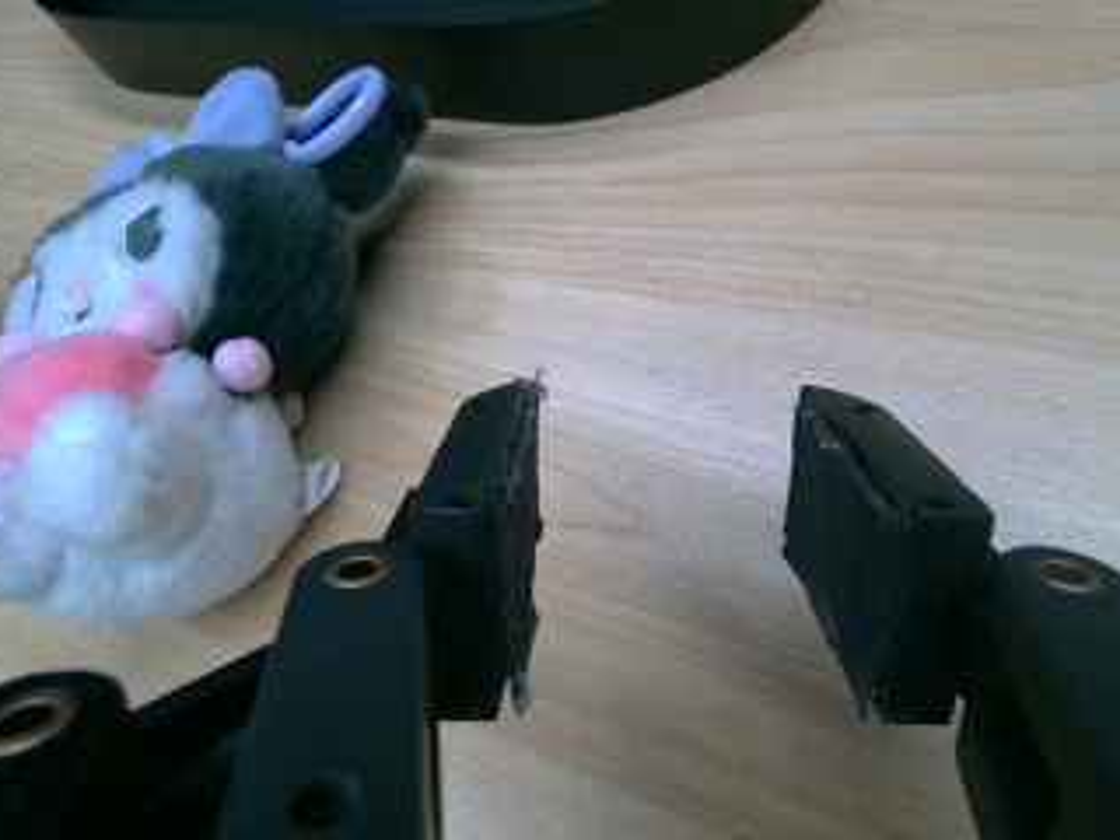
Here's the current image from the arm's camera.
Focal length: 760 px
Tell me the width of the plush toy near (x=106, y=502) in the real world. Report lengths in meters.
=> 0.061
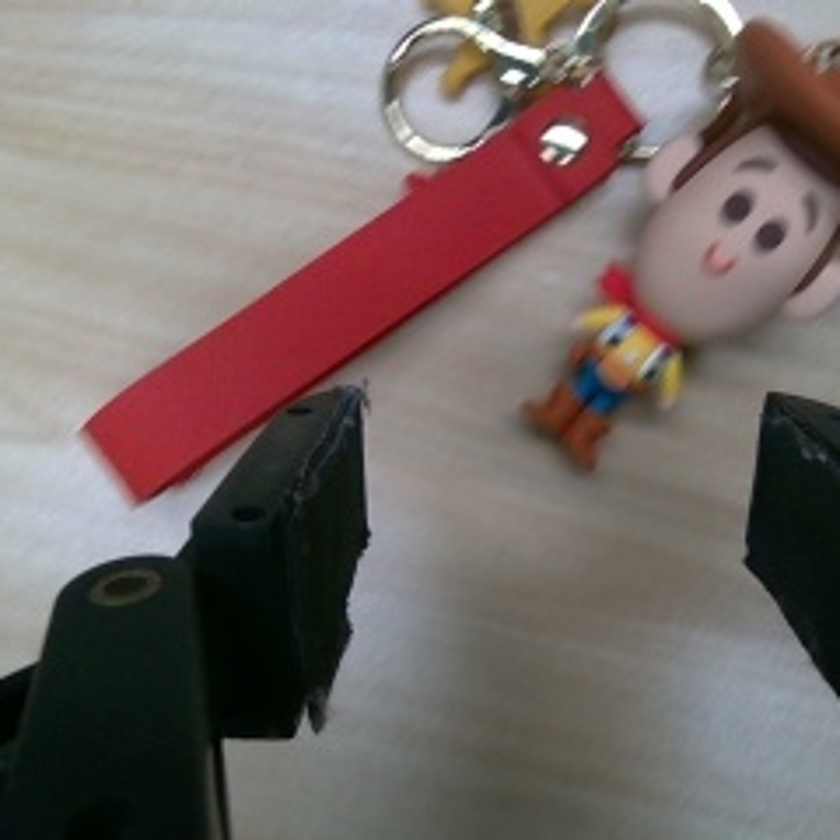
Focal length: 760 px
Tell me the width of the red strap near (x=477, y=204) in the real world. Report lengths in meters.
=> 0.016
